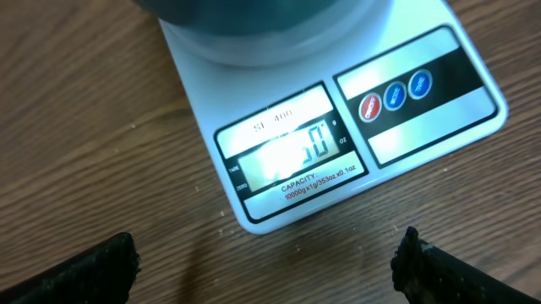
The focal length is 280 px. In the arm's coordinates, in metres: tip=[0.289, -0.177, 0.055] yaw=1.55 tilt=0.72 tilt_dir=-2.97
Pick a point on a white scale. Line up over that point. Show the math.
White scale: pixel (322, 122)
Spot straight below the gripper: (287, 239)
Gap right in the image ~ 0.021 m
Gap up in the image ~ 0.061 m
Image right, in the arm's axes = (cos(yaw), sin(yaw)) = (cos(1.55), sin(1.55)) = (0.021, 1.000)
Image up, in the arm's axes = (-sin(yaw), cos(yaw)) = (-1.000, 0.021)
Move = gap right * image right + gap up * image up = 0.021 * (0.021, 1.000) + 0.061 * (-1.000, 0.021) = (-0.061, 0.022) m
Goal = tip + move = (0.289, -0.177) + (-0.061, 0.022) = (0.228, -0.155) m
Length of the move = sqrt((-0.061)**2 + 0.022**2) = 0.065 m
Already lined up (within 0.02 m)? 0.065 >= 0.02, so no
